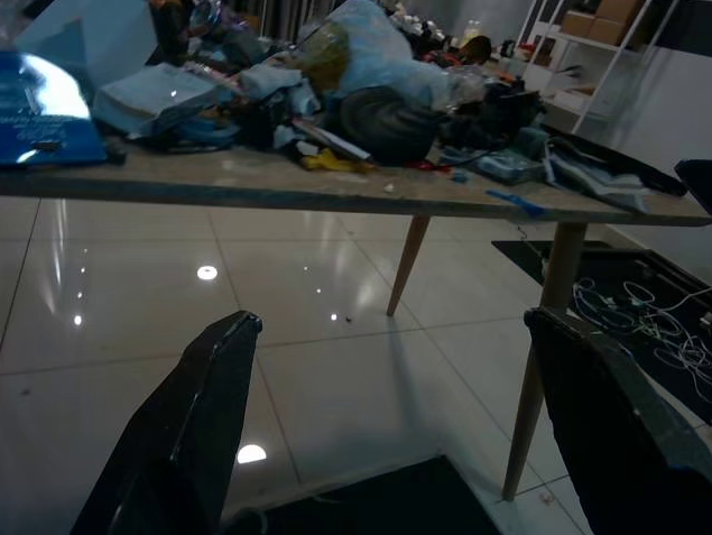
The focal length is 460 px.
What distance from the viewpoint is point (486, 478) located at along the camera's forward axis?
104.9 cm

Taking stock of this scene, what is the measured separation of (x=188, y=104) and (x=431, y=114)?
0.263 m

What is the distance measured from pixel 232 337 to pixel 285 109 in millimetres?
422

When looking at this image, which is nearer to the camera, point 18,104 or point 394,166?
point 18,104

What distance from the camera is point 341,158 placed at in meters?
0.481

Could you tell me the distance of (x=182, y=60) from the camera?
605 millimetres

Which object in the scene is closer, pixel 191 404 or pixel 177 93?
pixel 191 404

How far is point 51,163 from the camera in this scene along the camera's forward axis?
1.081 ft

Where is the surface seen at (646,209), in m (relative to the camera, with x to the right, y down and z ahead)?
(0.410, -0.082, 0.636)

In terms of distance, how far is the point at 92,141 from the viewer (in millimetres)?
348

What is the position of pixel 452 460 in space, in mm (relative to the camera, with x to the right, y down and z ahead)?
(228, 456, 1073)

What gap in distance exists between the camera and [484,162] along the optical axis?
57.9 centimetres

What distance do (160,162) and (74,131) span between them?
0.066m

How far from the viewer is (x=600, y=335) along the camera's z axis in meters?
0.088

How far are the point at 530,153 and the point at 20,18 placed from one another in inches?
24.97

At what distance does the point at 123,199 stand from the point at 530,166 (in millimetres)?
486

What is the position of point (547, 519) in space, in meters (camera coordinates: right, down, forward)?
(0.418, 0.551, 0.986)

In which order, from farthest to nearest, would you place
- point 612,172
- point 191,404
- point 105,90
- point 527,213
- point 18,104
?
point 612,172 > point 527,213 > point 105,90 > point 18,104 > point 191,404

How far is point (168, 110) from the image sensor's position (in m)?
0.413

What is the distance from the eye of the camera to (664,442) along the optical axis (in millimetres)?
66

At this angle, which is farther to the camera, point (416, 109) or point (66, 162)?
point (416, 109)

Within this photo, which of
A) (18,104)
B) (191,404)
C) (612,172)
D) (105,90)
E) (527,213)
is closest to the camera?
(191,404)
